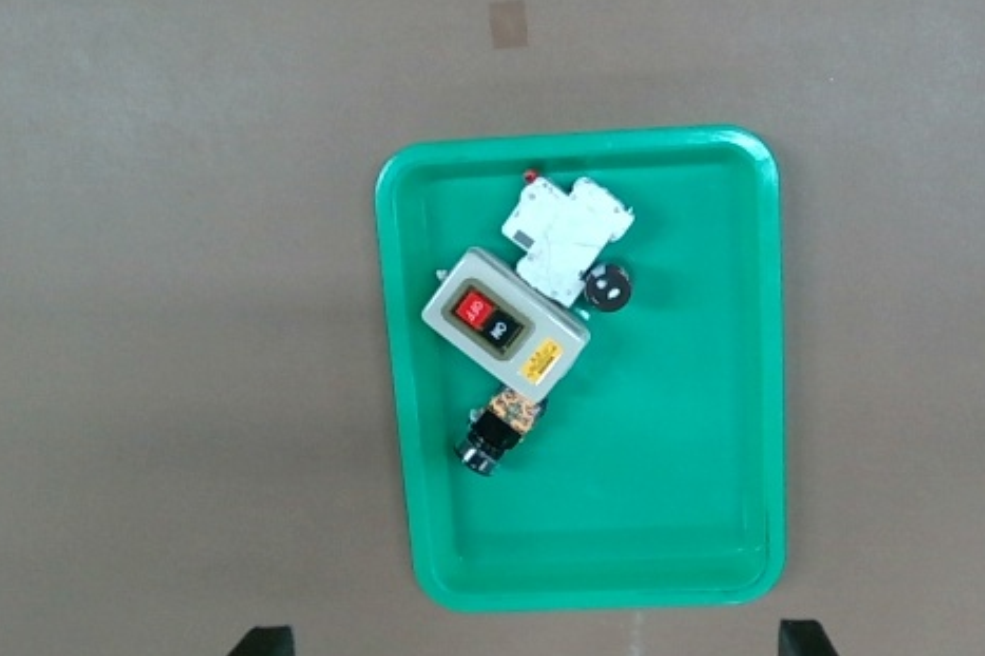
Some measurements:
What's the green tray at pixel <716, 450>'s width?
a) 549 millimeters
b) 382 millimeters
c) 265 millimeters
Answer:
c) 265 millimeters
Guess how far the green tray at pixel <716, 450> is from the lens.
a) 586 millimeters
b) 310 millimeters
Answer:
a) 586 millimeters
